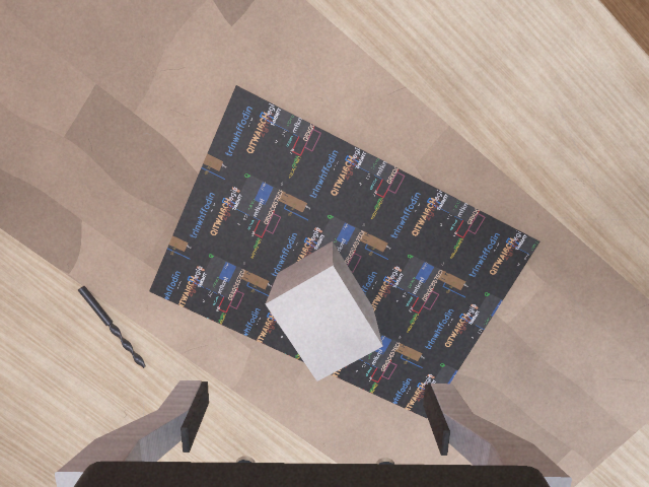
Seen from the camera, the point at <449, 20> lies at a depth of 10 in.
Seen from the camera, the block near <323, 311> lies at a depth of 9 in.
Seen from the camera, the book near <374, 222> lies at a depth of 11 in.
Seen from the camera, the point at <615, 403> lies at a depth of 12 in.
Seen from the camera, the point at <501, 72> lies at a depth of 10 in.
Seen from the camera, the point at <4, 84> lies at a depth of 11 in.
